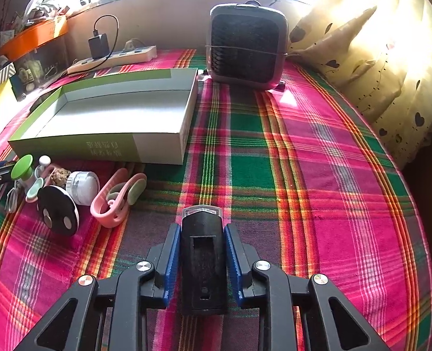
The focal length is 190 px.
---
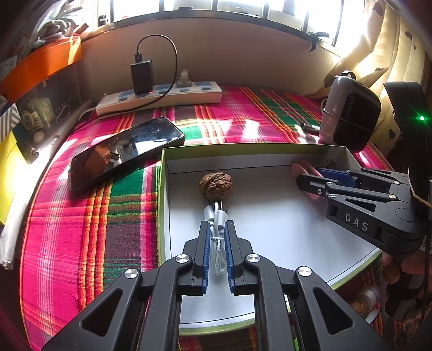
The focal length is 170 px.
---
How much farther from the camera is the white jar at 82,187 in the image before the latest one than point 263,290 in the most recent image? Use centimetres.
6.3
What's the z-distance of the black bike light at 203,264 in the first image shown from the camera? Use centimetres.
9.5
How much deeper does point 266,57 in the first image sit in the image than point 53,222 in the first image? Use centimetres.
11.6
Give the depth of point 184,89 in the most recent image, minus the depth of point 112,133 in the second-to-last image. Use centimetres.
14.7
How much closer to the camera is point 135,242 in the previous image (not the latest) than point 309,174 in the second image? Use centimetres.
5.1
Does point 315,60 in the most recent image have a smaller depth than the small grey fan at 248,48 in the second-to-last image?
No.
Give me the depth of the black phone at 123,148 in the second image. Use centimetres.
18.2
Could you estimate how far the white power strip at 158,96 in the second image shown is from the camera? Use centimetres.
26.4
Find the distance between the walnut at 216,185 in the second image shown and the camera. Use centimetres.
13.8
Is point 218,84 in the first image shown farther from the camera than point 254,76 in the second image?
No.
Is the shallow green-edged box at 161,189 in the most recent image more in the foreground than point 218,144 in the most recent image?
Yes.
